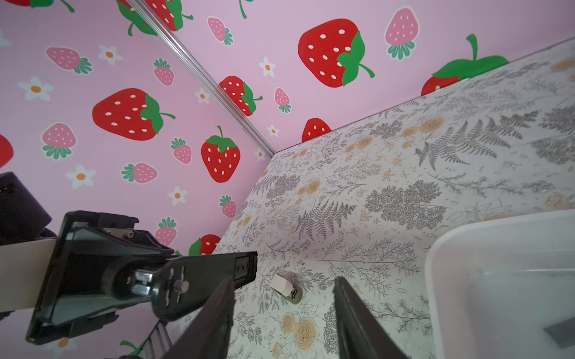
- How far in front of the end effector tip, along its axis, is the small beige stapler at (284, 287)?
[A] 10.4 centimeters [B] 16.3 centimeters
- [B]
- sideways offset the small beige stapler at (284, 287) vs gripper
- right by 0.4 centimeters
